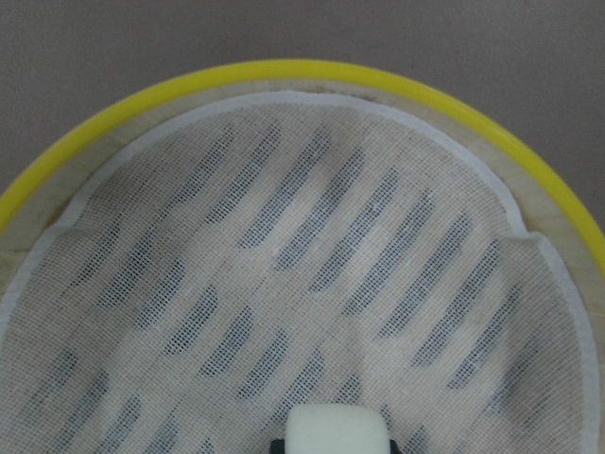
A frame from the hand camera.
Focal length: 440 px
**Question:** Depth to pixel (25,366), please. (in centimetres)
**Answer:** 15.4 cm.

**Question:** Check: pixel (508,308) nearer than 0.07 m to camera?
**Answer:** No.

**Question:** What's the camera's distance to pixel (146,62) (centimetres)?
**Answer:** 19.7 cm.

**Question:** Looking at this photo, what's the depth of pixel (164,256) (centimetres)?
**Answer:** 16.8 cm.

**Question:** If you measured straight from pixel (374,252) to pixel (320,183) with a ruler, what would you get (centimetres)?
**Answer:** 3.4 cm.

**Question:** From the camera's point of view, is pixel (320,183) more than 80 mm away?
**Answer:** Yes.

